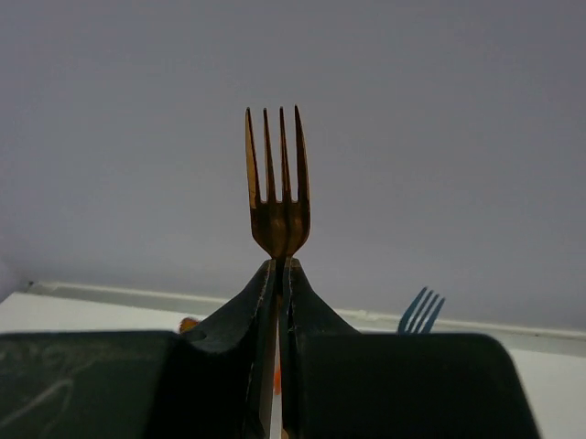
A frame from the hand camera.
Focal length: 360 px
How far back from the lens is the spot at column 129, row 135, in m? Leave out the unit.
0.381

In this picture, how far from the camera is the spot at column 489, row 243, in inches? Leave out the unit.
14.1

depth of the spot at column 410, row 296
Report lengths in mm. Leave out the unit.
436

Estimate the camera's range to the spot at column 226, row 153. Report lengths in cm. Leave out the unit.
36.6

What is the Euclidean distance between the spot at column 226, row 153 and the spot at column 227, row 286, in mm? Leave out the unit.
224

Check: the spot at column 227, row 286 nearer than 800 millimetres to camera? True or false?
True.

